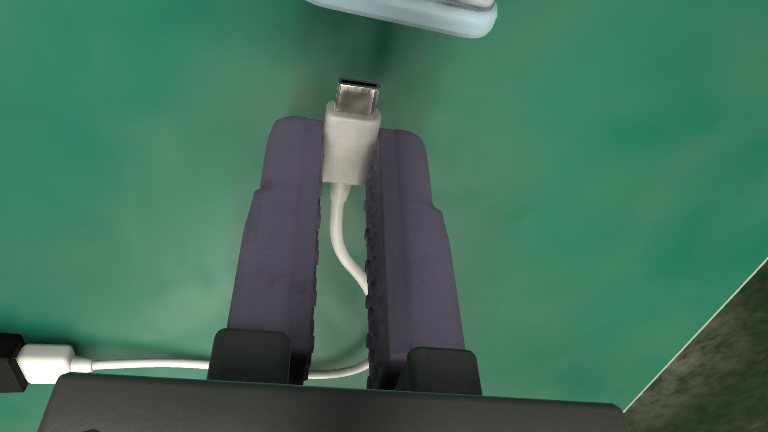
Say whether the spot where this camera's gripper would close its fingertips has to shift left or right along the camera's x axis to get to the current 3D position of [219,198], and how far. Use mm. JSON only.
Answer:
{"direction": "left", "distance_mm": 37}

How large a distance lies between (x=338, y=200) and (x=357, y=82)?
3.0 centimetres

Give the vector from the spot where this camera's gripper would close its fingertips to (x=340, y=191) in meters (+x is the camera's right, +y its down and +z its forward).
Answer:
(-0.001, 0.009, 0.002)

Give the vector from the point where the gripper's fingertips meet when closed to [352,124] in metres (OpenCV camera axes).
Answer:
(0.002, -0.004, -0.013)

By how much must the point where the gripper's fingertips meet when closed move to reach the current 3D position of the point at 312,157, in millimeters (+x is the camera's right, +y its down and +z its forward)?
(-5, 3, -16)

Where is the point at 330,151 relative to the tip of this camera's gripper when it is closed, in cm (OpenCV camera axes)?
(-0.3, 0.1, -0.8)

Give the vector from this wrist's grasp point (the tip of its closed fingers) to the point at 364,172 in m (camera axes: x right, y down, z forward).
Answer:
(0.004, 0.005, -0.003)

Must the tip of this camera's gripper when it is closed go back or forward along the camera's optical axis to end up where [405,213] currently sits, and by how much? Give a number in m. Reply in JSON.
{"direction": "back", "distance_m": 0.022}

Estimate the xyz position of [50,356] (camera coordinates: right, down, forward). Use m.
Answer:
(-0.110, 0.046, 0.193)

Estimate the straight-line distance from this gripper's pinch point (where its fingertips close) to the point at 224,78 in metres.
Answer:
0.036

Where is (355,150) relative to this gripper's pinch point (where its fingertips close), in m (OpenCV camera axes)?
(0.003, 0.000, -0.008)

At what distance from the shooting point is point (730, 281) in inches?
7.83

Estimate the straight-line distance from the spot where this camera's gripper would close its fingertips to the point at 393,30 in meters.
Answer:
0.031

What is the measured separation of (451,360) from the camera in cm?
8.6

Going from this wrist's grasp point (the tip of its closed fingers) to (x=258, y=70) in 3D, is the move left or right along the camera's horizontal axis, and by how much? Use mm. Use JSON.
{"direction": "left", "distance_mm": 21}

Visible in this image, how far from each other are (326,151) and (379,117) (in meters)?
0.013

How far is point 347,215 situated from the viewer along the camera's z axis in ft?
0.558

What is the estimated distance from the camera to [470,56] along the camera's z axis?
0.139 metres

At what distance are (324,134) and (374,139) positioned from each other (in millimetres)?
10

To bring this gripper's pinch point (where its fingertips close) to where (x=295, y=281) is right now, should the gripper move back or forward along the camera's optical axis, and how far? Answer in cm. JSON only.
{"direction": "back", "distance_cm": 3.7}
